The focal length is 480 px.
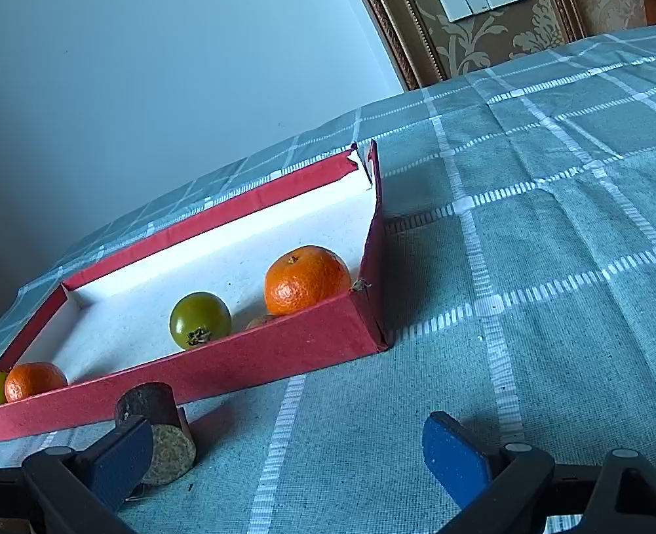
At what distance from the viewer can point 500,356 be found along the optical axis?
0.179 metres

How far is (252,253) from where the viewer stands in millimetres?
360

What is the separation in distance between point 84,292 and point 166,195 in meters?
0.327

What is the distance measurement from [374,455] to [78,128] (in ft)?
3.005

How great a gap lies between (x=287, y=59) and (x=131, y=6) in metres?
0.315

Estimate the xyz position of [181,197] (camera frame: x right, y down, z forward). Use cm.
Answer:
(-20.9, -10.3, 68.3)

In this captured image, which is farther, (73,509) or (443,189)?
(443,189)

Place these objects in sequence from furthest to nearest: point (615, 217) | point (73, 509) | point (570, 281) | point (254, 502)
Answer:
1. point (615, 217)
2. point (570, 281)
3. point (254, 502)
4. point (73, 509)

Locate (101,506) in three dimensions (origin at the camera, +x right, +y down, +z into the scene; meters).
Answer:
(-0.036, 0.038, 0.066)

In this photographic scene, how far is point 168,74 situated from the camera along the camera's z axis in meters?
0.836

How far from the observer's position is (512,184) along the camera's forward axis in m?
0.292

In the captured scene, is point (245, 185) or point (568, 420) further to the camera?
point (245, 185)

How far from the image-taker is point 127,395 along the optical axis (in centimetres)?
20.5

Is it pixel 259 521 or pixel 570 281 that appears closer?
pixel 259 521

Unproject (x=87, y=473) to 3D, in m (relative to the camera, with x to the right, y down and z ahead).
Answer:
(-0.052, 0.045, 0.091)

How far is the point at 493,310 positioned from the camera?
8.02 inches

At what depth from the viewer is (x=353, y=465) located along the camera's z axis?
166 millimetres

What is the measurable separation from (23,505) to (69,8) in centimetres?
97.4

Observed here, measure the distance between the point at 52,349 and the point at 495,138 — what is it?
419 mm

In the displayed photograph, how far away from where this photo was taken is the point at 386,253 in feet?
0.944

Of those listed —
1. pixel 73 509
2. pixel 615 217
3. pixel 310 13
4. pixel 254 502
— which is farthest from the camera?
pixel 310 13

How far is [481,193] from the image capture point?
0.983ft

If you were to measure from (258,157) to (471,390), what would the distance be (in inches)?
22.15
